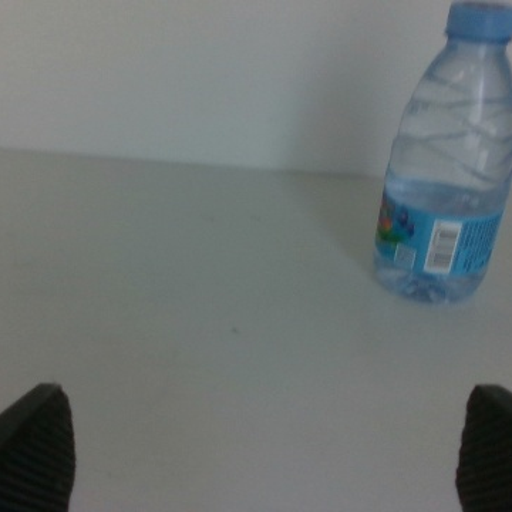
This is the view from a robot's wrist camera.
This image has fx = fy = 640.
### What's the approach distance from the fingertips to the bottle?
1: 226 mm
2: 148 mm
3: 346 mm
1

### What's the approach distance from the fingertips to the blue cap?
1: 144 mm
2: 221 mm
2

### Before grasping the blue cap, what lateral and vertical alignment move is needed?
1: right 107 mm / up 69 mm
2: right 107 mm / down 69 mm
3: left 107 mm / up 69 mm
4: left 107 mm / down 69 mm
1

